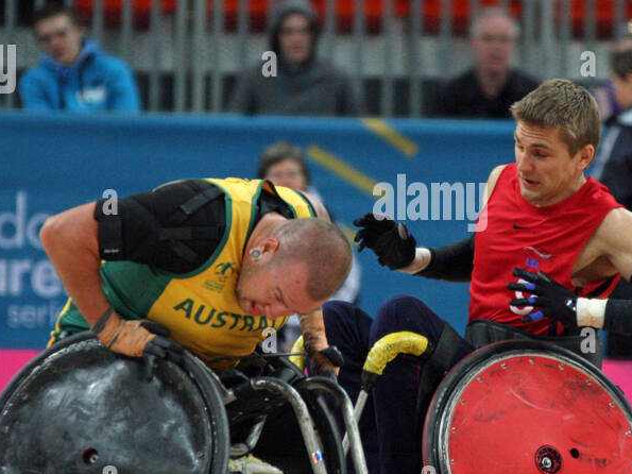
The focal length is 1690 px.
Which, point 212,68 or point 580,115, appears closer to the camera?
point 580,115

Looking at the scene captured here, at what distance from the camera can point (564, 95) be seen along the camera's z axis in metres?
5.33

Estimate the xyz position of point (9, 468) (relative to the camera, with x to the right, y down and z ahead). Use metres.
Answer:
(-0.85, 0.64, 4.75)

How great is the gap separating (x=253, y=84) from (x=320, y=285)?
5107 millimetres

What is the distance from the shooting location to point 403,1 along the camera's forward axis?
10.5 m

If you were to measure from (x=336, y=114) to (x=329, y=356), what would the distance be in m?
4.60

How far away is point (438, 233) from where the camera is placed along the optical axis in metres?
9.28

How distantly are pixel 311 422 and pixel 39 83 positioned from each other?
496 centimetres

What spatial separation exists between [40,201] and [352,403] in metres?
4.09

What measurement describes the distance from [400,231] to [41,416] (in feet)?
4.43

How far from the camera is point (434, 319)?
540 centimetres

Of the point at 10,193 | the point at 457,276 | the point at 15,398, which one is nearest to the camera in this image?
the point at 15,398

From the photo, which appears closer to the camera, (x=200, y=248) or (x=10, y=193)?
(x=200, y=248)

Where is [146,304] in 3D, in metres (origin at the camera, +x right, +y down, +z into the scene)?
(-0.50, 0.20, 5.02)

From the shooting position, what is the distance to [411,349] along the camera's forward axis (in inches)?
209

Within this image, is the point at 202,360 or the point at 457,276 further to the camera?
the point at 457,276

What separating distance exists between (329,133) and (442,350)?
4143mm

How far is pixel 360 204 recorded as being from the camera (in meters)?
9.33

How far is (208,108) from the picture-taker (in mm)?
10411

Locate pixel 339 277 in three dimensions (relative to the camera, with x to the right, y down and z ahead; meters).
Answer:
(0.06, 0.11, 4.66)

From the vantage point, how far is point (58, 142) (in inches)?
369

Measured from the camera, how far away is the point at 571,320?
5.11 m

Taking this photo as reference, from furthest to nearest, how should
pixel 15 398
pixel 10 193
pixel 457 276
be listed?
pixel 10 193 > pixel 457 276 > pixel 15 398
